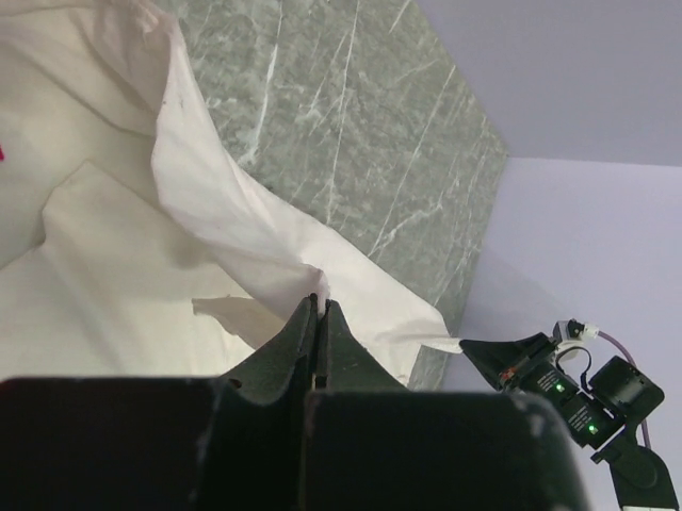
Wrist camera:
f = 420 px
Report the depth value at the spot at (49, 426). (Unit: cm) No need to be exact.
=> The camera is separated from the spot at (49, 426) by 3 centimeters.
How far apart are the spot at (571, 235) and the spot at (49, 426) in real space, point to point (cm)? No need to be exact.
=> The segment joining the spot at (571, 235) and the spot at (49, 426) has a length of 90 centimeters.
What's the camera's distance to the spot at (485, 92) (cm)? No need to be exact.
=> The camera depth at the spot at (485, 92) is 67 centimeters.
